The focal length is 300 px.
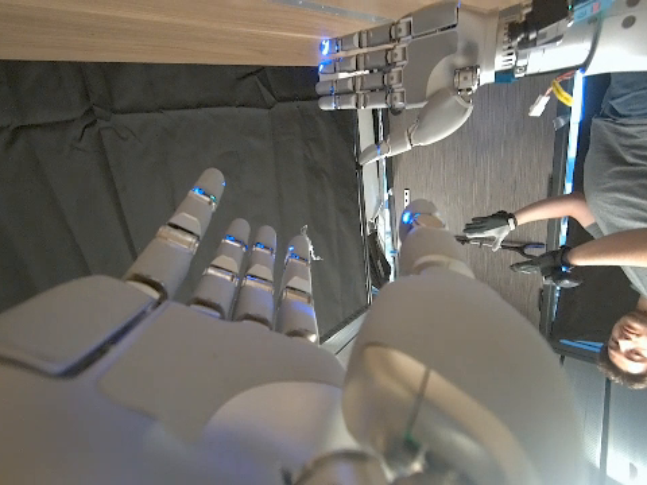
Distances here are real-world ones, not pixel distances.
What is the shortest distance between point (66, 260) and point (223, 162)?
0.379m

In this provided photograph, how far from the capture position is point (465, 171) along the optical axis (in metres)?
2.081

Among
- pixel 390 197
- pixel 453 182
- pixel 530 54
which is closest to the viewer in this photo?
pixel 530 54

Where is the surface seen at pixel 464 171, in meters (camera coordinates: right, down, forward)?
(0.950, -0.440, 2.085)

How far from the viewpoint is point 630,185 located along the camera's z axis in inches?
34.62

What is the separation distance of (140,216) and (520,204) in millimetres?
2125

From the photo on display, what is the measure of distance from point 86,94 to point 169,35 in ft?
0.753

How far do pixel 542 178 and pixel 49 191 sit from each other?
2273mm

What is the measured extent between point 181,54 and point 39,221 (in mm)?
377

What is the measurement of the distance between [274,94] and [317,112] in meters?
0.161

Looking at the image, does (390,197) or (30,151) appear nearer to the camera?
(30,151)

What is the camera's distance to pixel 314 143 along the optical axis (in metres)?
0.938

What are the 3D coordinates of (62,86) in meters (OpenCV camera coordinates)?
(-0.454, -0.250, 0.505)

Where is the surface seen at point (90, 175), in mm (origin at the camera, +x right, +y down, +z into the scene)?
(-451, -119, 561)

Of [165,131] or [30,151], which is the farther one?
[165,131]

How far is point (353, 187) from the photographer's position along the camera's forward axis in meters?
1.103

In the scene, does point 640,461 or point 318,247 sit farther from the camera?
point 640,461

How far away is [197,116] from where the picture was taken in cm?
68.0

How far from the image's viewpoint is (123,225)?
2.023 ft

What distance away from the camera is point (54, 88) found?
0.499 meters

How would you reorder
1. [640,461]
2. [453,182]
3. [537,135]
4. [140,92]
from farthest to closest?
[453,182], [537,135], [640,461], [140,92]

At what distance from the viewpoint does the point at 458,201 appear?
215.7 cm

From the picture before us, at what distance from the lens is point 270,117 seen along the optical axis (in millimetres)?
813
